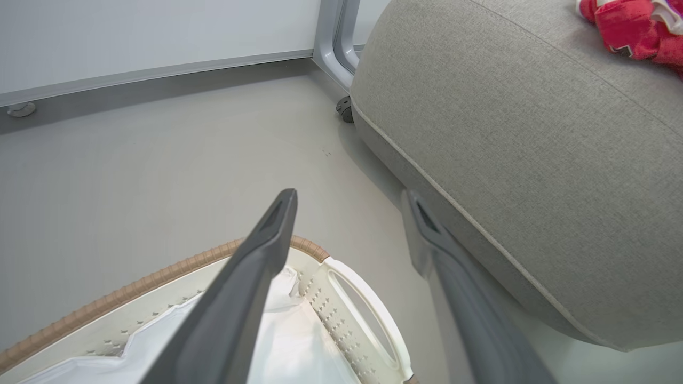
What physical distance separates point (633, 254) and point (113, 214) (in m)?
0.626

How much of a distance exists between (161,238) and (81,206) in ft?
0.408

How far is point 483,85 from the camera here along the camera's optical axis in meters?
0.300

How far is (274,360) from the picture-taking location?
262mm

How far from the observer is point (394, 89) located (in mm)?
388

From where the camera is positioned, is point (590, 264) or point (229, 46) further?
point (229, 46)

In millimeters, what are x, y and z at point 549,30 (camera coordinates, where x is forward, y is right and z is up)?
(272, 221, 165)

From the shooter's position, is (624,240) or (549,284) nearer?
(624,240)

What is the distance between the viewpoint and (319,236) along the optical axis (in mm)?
421

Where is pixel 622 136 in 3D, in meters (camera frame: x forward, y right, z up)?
(0.236, 0.264, 0.044)

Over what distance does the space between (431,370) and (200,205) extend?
0.408 metres

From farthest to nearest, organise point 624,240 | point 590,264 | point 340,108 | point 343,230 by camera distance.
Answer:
point 340,108, point 343,230, point 590,264, point 624,240

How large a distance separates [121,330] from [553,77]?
0.458 m

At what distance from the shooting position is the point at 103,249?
324mm

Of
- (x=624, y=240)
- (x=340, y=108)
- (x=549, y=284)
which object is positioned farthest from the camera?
(x=340, y=108)

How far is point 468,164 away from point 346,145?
0.282 meters

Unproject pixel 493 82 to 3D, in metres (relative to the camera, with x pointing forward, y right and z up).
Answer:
(0.293, 0.170, 0.114)

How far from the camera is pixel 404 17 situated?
0.353 meters

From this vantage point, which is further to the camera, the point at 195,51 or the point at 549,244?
the point at 195,51

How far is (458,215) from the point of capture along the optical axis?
1.284 feet

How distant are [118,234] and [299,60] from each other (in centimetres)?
60.3

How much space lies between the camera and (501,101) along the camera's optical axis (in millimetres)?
291

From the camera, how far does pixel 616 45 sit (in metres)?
0.245
